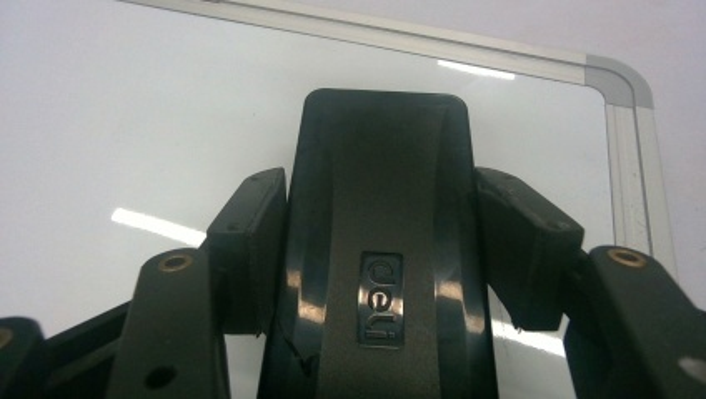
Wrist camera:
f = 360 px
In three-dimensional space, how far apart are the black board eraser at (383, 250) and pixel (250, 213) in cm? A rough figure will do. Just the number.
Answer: 3
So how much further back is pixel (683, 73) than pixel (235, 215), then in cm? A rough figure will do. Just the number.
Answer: 9
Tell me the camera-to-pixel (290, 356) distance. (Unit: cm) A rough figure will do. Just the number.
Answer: 7
